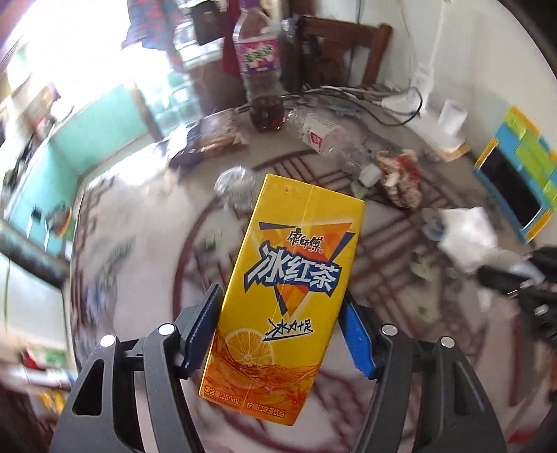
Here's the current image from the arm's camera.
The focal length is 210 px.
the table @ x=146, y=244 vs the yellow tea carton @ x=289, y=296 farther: the table
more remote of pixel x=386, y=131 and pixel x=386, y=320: pixel x=386, y=131
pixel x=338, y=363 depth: 18.2 centimetres
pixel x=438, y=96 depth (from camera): 31.7 centimetres
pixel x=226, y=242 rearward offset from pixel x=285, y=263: 16.0 centimetres
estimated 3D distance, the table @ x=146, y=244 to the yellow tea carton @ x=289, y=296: 26.2 centimetres
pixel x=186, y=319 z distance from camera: 8.4 centimetres
